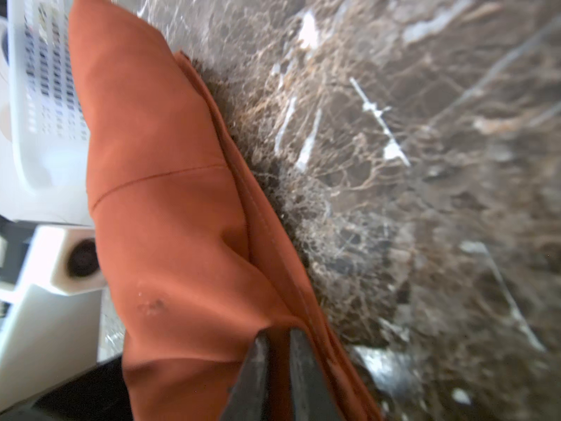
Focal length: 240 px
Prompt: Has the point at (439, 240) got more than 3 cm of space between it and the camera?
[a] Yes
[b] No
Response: a

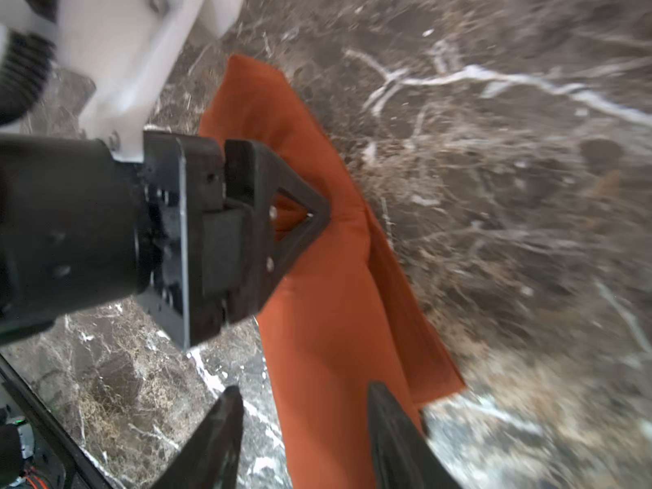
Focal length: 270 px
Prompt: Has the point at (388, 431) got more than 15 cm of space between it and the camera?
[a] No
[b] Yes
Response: a

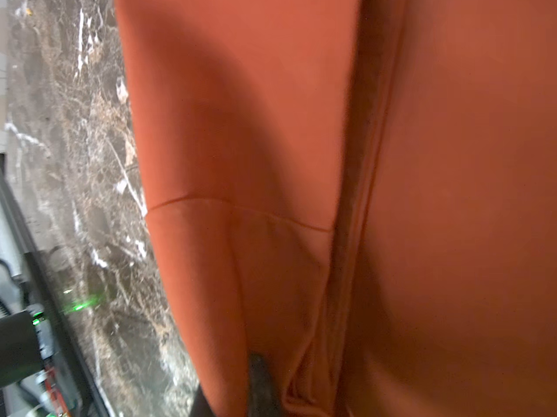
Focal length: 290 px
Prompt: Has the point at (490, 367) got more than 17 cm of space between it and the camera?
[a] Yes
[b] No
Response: b

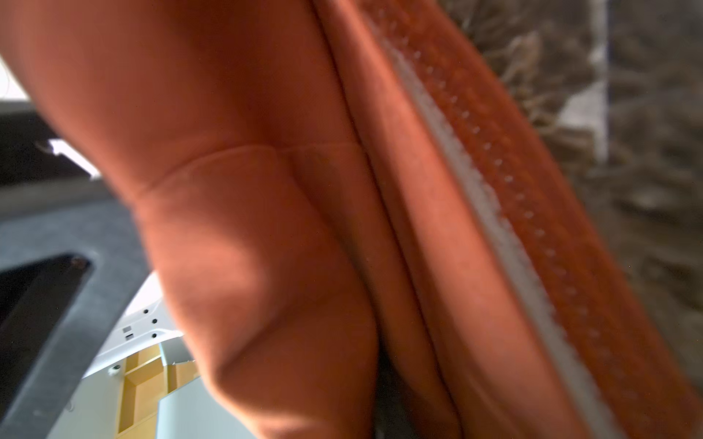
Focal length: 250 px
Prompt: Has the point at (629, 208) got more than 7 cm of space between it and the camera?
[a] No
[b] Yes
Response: a

